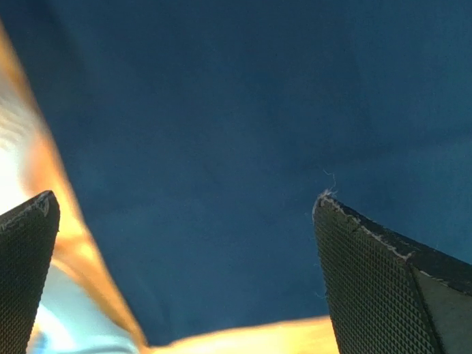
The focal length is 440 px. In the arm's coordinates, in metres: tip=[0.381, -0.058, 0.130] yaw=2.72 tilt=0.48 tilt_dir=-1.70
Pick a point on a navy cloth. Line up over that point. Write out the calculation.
Navy cloth: pixel (284, 48)
Going straight down, the gripper lands at: (217, 94)
Gap right in the image ≈ 0.037 m
Gap up in the image ≈ 0.028 m
Image right, in the arm's axes = (cos(yaw), sin(yaw)) = (cos(2.72), sin(2.72)) = (-0.912, 0.409)
Image up, in the arm's axes = (-sin(yaw), cos(yaw)) = (-0.409, -0.912)
Move = gap right × image right + gap up × image up = 0.037 × (-0.912, 0.409) + 0.028 × (-0.409, -0.912) = (-0.045, -0.010) m
Goal = tip + move = (0.381, -0.058) + (-0.045, -0.010) = (0.336, -0.068) m
Length of the move = √((-0.045)² + (-0.010)²) = 0.046 m
Already lined up (within 0.02 m)? 0.046 ≥ 0.02, so no
